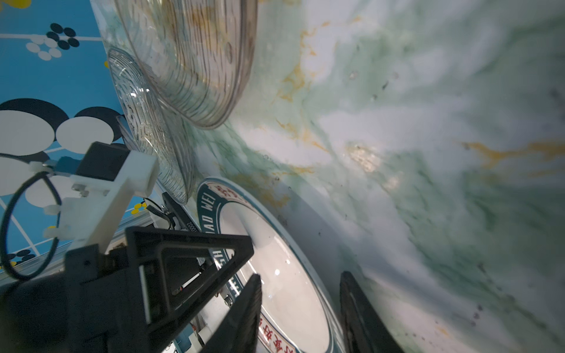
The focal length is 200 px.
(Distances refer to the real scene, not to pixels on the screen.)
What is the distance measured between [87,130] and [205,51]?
1.445 ft

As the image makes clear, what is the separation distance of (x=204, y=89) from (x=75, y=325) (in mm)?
141

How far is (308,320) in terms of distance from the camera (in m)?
0.149

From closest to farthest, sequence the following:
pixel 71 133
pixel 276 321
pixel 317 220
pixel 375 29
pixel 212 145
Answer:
1. pixel 375 29
2. pixel 317 220
3. pixel 212 145
4. pixel 276 321
5. pixel 71 133

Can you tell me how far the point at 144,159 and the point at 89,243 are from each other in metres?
0.070

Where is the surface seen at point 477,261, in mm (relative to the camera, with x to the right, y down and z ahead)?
(59, 28, 66)

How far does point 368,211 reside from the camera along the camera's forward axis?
87 mm

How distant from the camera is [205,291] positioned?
0.417ft

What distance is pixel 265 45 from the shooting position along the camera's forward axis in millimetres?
91

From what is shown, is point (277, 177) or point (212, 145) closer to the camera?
point (277, 177)

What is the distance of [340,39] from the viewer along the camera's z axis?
69 millimetres

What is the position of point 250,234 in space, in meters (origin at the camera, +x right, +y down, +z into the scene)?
(-0.040, 0.049, 0.164)

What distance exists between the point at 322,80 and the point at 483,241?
0.076 metres

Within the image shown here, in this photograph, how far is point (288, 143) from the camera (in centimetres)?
10.4

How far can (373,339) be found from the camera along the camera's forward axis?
0.059m

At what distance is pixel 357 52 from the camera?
67 millimetres

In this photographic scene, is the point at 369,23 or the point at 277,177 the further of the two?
the point at 277,177

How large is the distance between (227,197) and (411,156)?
128 millimetres

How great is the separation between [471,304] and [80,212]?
0.238m

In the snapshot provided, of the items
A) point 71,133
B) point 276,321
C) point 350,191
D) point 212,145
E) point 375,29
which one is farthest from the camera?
point 71,133

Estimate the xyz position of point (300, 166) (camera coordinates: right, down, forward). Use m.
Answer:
(0.001, -0.003, 0.104)

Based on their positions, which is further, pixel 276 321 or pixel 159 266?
pixel 276 321

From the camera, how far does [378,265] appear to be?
9.4 centimetres
